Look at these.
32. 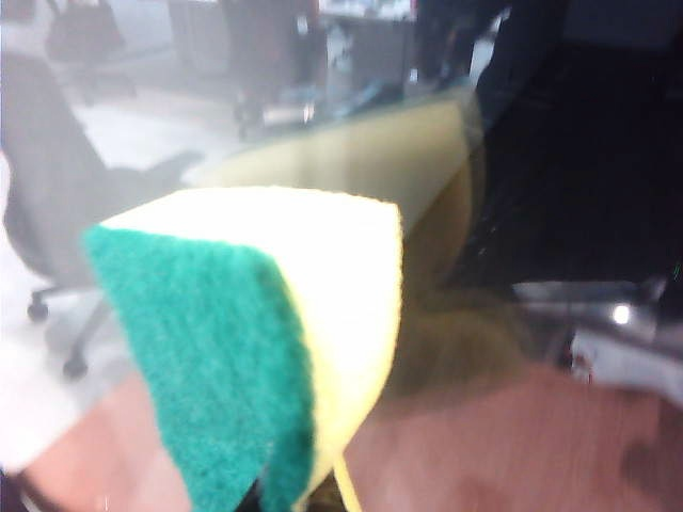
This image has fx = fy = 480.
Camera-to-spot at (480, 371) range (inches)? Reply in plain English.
Maybe 27.7 inches.
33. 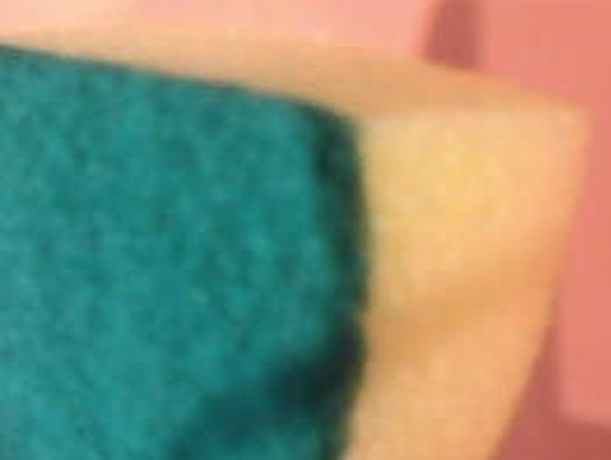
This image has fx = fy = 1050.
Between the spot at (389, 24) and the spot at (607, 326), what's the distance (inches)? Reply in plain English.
2.9 inches
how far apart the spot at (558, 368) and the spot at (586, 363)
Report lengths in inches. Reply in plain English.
Somewhere around 0.2 inches.
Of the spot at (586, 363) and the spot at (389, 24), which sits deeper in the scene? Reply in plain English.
Looks like the spot at (389, 24).
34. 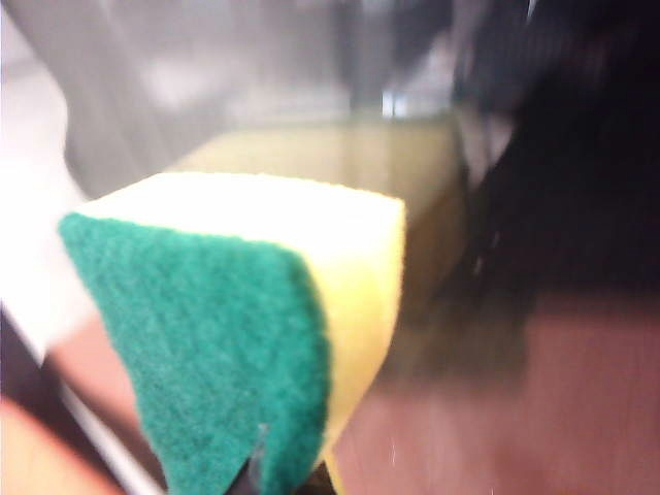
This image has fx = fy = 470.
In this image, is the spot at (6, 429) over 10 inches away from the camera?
Yes.
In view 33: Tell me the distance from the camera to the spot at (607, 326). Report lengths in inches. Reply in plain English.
It's 7.0 inches away.
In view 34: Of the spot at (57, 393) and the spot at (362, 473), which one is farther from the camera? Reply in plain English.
The spot at (57, 393) is more distant.
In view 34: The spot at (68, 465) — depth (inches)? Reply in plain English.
I'd say 16.8 inches.
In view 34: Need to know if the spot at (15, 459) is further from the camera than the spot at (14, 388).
No.
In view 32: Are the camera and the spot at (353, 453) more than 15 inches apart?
Yes.
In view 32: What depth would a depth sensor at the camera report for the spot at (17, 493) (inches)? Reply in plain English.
The depth is 21.0 inches.
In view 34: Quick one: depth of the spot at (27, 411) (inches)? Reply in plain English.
Somewhere near 18.6 inches.
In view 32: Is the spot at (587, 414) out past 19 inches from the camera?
Yes.
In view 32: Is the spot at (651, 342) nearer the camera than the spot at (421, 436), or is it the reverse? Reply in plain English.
The spot at (421, 436), it seems.
